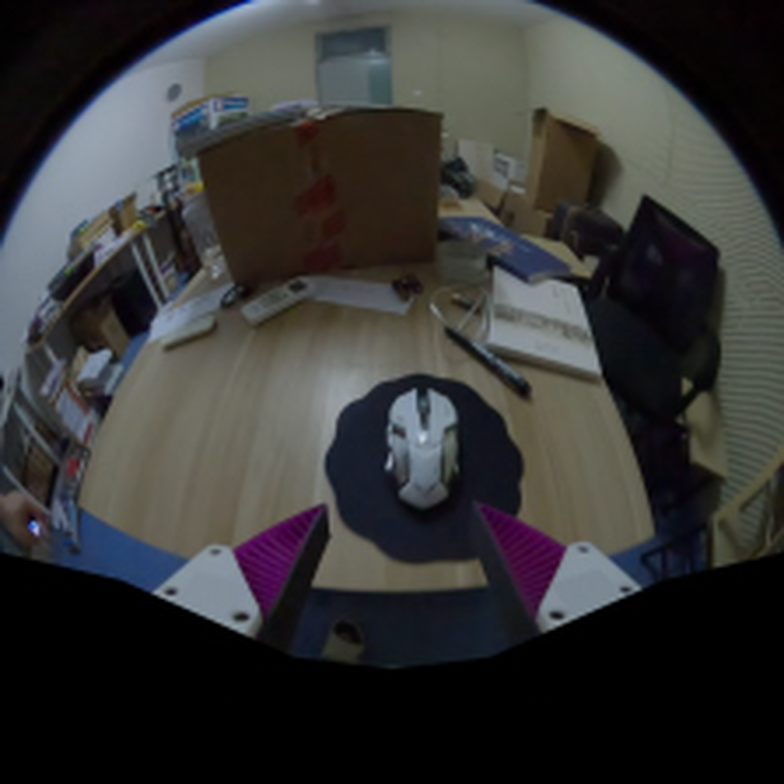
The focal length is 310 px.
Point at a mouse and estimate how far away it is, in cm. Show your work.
Position in the image: (421, 421)
Endpoints: (390, 449), (456, 449)
Apparent size = 456 - 390 = 66 px
True size: about 6.1 cm
Depth = focal length * true size / apparent size = 310 * 6.1 / 66 = 28.7 cm
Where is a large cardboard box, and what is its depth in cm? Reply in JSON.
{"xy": [348, 187], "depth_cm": 42.5}
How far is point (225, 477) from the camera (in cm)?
29.3
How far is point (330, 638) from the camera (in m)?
0.657
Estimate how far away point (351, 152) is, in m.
0.374
